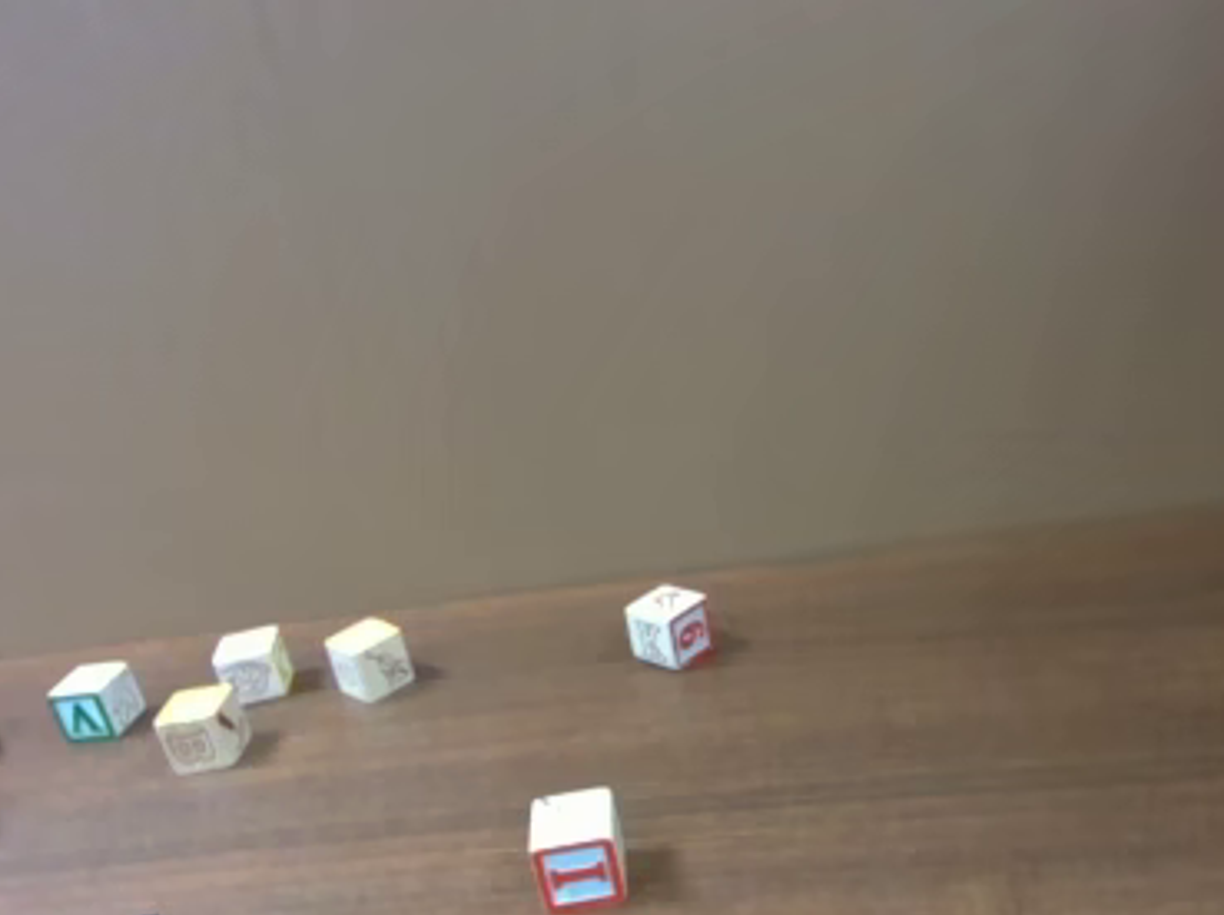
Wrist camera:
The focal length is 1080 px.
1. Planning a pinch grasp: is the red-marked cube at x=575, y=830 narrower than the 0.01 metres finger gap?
no
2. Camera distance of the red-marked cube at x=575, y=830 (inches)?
15.1 inches
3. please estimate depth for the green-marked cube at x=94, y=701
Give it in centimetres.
55.1 centimetres
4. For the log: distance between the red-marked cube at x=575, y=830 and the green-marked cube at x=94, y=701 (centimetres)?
31.7 centimetres
